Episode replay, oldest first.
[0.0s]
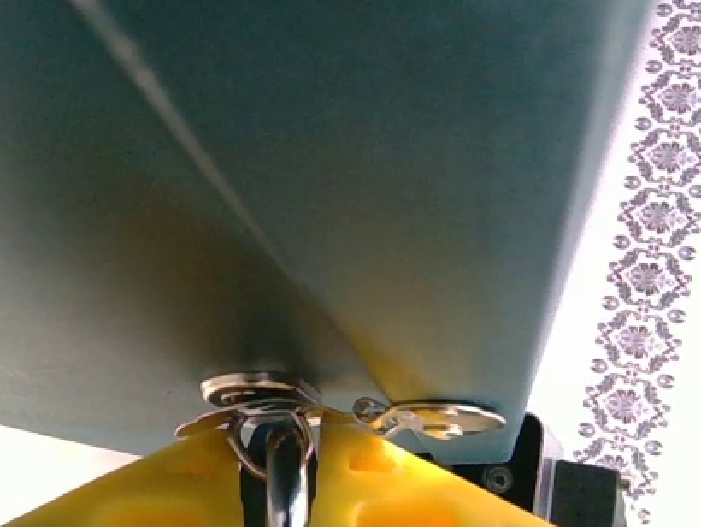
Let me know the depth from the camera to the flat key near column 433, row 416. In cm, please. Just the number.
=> 9.7
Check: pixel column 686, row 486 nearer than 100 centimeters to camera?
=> Yes
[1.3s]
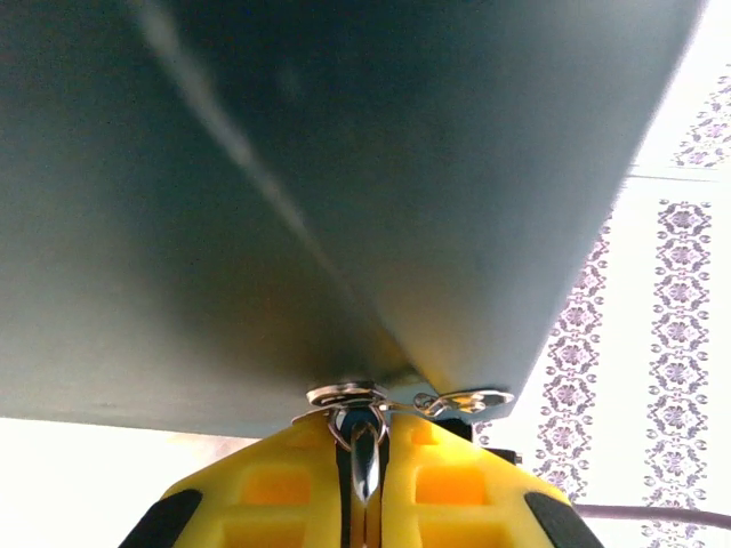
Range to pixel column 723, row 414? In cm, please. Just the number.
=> 58.5
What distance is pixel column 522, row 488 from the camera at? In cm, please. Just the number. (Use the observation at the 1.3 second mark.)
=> 6.4
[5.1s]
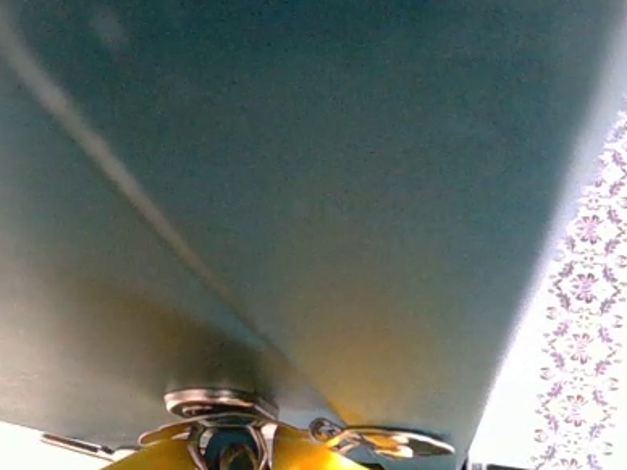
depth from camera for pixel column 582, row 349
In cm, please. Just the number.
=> 65.1
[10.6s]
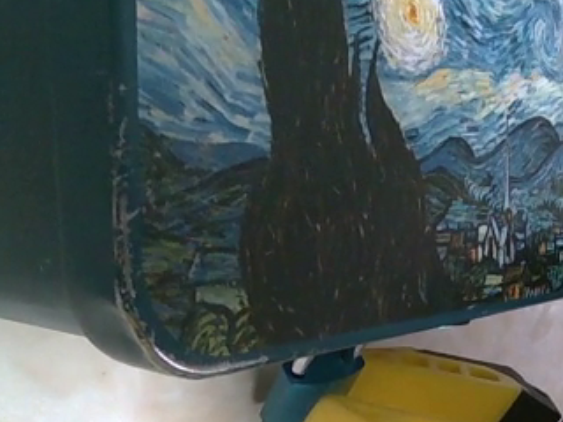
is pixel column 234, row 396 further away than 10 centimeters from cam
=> Yes
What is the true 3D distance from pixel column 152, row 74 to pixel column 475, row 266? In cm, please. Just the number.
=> 8.7
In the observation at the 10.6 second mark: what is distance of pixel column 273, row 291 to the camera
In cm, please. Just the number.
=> 10.7
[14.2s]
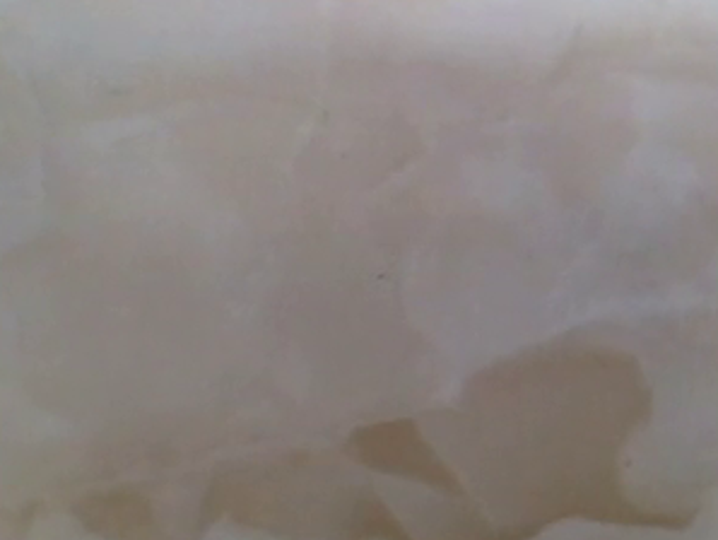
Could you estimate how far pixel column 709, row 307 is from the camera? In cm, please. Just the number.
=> 12.3
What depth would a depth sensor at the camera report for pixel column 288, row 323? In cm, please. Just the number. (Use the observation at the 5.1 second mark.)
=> 6.7
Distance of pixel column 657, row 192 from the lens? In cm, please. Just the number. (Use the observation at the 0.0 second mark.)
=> 67.2
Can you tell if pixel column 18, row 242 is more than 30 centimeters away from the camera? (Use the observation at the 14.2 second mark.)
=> No
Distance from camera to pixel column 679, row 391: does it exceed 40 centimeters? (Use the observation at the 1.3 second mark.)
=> Yes
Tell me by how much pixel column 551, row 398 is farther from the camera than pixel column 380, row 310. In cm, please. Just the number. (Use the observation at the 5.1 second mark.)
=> 58.2
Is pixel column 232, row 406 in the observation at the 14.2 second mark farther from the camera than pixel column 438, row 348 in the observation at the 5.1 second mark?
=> Yes
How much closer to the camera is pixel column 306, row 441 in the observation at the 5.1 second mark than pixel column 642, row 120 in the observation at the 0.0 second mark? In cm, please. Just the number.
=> 59.7
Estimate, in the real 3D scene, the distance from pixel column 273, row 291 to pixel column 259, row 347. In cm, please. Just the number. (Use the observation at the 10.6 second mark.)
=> 0.9
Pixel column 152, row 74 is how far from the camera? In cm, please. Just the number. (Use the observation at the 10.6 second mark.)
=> 9.3
